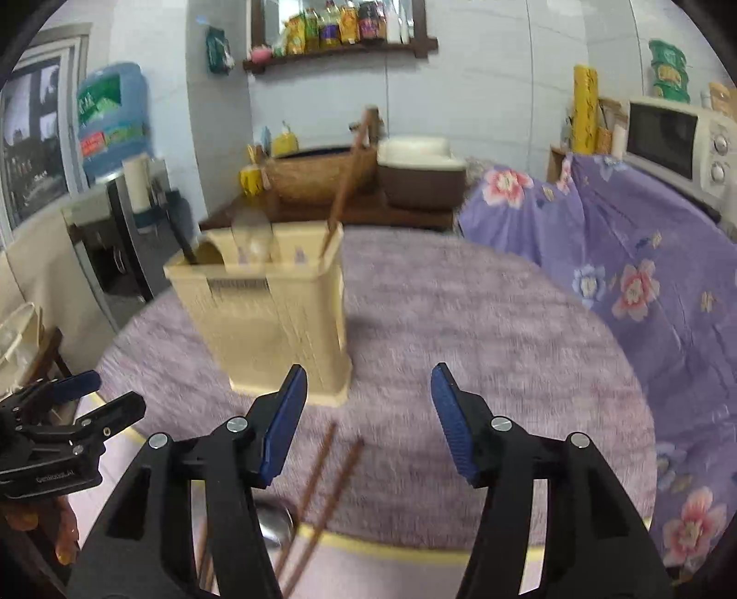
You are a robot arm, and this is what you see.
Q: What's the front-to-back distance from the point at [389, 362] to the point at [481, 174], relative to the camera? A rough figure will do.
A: about 43 centimetres
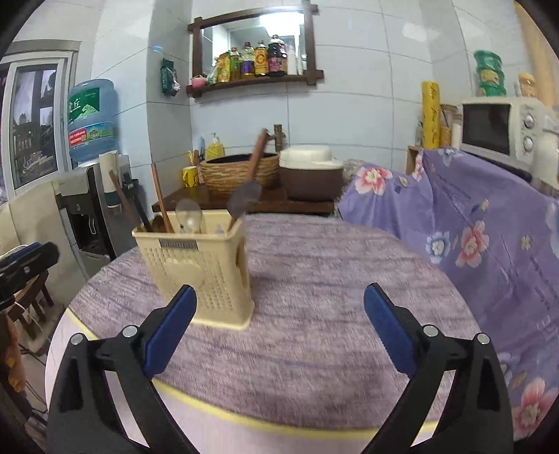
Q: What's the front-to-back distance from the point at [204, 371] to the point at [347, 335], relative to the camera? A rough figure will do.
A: about 4 centimetres
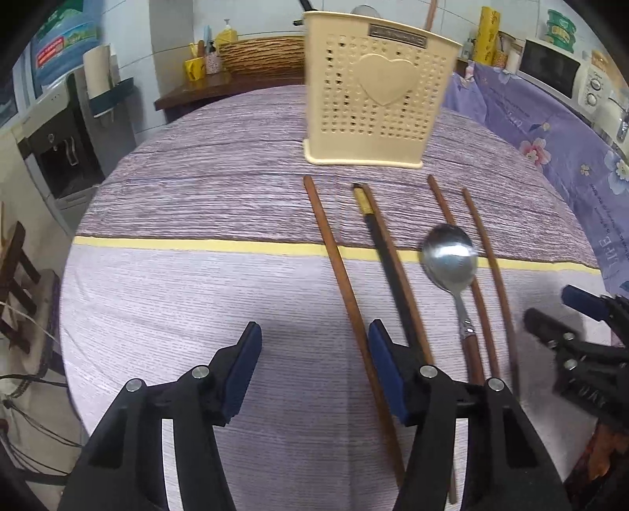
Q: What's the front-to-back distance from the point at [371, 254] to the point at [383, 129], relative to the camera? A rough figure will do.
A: about 4 centimetres
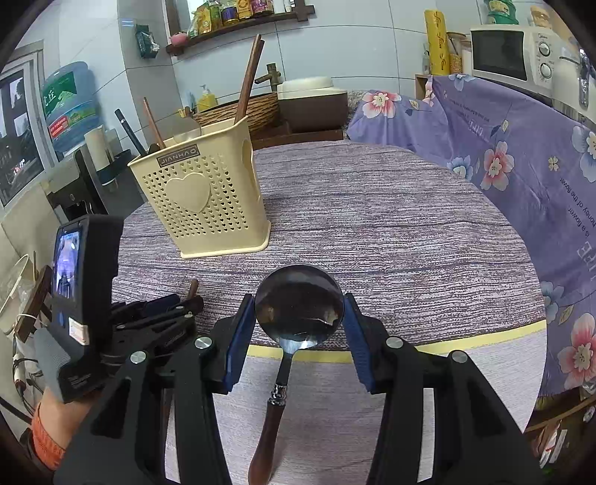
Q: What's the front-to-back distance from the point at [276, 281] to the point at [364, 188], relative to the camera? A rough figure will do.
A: about 25 centimetres
